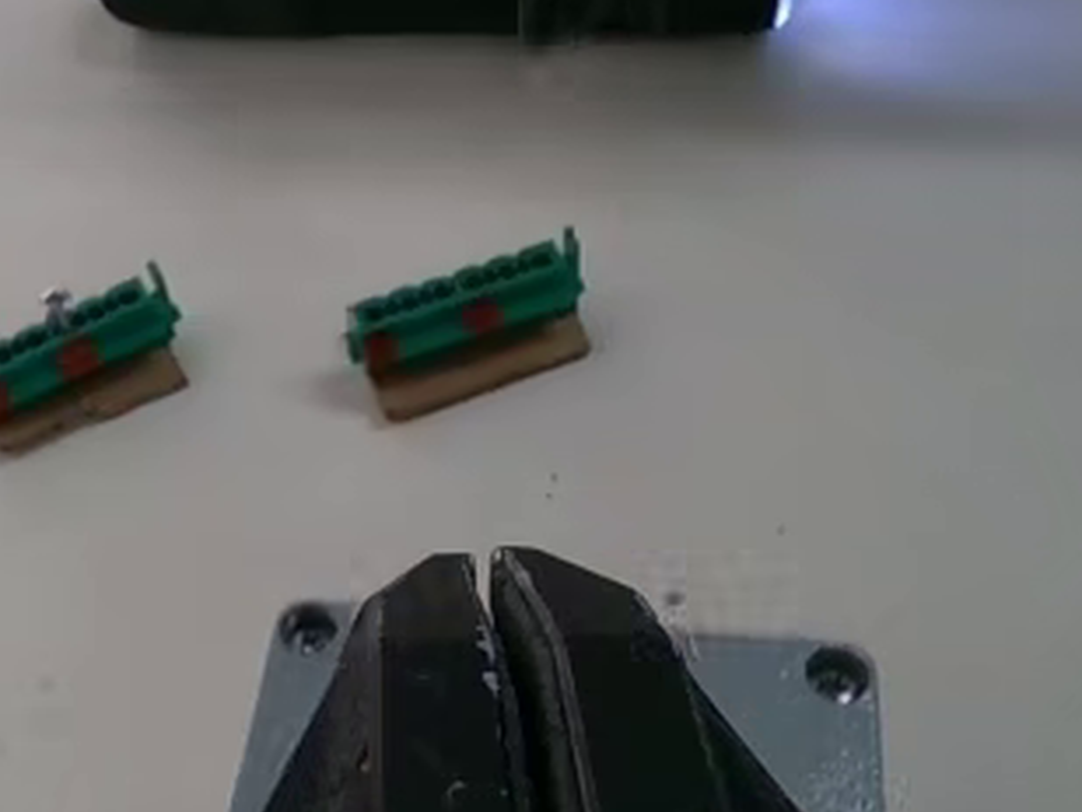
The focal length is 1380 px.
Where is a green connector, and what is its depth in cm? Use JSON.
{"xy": [533, 285], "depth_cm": 26.6}
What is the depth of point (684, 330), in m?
0.280
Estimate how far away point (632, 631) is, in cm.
7.7
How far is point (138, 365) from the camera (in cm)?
28.5
